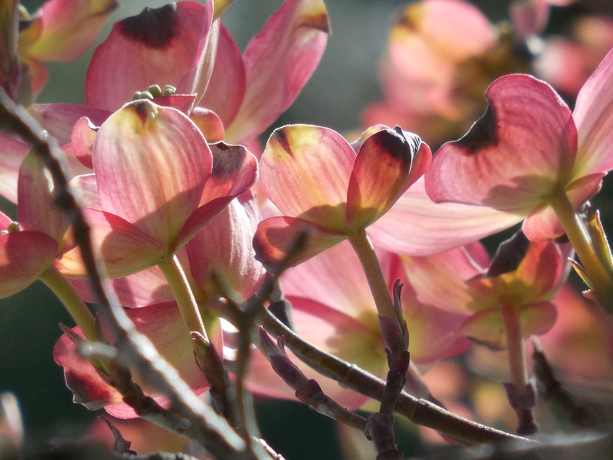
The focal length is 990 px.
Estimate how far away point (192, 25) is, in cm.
32.8
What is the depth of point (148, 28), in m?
0.33
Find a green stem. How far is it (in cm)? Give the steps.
Position in the image: (374, 276)
Edge pixels: (357, 232), (399, 324)
Size in pixels = sqrt((399 - 357)^2 + (324 - 232)^2) = 101 px
True size ≈ 2.8 cm
Depth = focal length * true size / size in pixels = 990 * 2.8 / 101 = 27.4 cm
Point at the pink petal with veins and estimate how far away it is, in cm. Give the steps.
Position in the image: (435, 224)
Edge pixels: (367, 229), (523, 217)
Size in pixels = sqrt((523 - 367)^2 + (229 - 217)^2) = 156 px
True size ≈ 4.7 cm
Depth = focal length * true size / size in pixels = 990 * 4.7 / 156 = 29.8 cm
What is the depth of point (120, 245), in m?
0.26
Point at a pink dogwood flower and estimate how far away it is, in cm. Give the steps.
Position in the image: (356, 321)
Edge pixels: (256, 356), (463, 321)
Size in pixels = sqrt((463 - 256)^2 + (356 - 321)^2) = 210 px
True size ≈ 6.9 cm
Depth = focal length * true size / size in pixels = 990 * 6.9 / 210 = 32.5 cm
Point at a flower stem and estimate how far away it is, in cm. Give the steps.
Position in the image: (518, 372)
Edge pixels: (509, 304), (527, 433)
Size in pixels = sqrt((527 - 509)^2 + (433 - 304)^2) = 130 px
True size ≈ 4.3 cm
Depth = focal length * true size / size in pixels = 990 * 4.3 / 130 = 32.7 cm
